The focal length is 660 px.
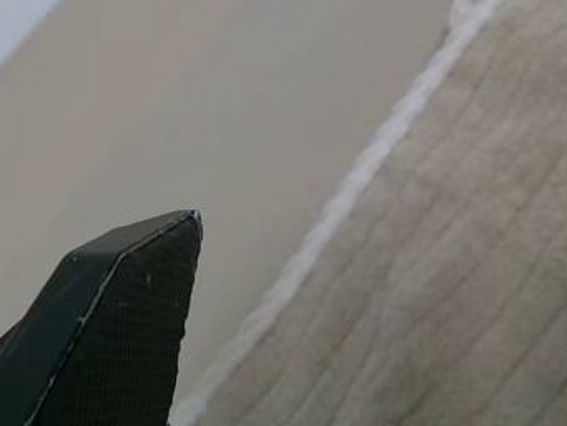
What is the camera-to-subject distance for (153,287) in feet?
0.287

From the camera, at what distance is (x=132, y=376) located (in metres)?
0.079

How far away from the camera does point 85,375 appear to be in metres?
0.068

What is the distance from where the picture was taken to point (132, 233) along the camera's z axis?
0.297ft
